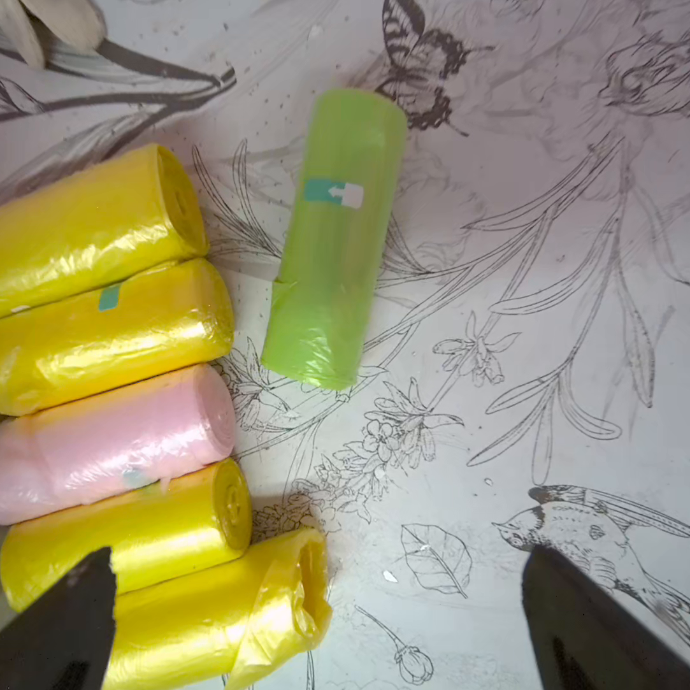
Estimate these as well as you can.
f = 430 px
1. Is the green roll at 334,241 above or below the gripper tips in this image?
above
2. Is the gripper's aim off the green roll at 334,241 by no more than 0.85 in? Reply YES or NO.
NO
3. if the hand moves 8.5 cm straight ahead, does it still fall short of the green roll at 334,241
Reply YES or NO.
YES
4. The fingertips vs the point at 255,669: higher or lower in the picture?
higher
